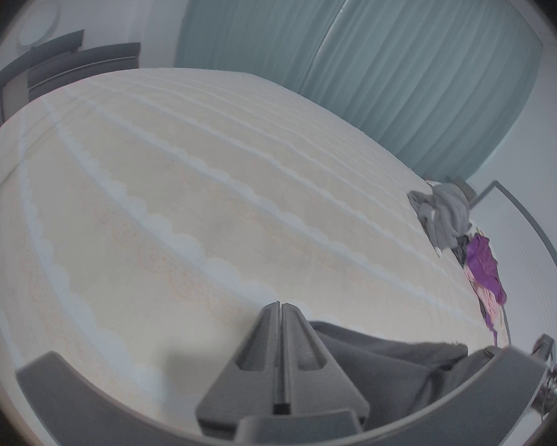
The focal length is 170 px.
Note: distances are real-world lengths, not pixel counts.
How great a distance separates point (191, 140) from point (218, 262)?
161mm

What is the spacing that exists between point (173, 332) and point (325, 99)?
5.056 feet

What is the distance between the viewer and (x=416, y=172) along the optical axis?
117.2 cm

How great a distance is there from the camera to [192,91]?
29.6cm

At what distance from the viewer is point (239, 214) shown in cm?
13.7

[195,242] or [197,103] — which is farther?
[197,103]

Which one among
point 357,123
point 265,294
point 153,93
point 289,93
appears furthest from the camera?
point 357,123

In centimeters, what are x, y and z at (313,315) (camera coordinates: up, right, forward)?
(-6.5, 2.4, 10.6)

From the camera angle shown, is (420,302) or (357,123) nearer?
(420,302)

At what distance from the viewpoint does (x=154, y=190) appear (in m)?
0.12

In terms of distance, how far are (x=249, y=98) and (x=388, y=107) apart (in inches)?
48.31

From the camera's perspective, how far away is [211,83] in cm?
39.3

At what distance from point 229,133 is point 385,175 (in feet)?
1.43

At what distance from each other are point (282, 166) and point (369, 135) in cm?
136.7

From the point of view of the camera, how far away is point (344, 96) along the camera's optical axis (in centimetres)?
104.4

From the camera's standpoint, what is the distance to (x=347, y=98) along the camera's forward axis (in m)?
1.04

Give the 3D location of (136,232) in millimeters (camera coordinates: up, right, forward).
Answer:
(-7, -98, 93)

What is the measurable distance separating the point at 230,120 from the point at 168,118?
103 mm

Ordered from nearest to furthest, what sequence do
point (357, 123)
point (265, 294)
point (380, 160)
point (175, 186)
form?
point (265, 294) → point (175, 186) → point (380, 160) → point (357, 123)

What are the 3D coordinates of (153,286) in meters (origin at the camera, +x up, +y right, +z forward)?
(-0.038, -0.074, 0.080)

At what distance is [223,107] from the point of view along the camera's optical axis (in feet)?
0.92

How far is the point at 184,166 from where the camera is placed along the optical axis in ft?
0.48

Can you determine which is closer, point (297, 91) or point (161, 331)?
point (161, 331)
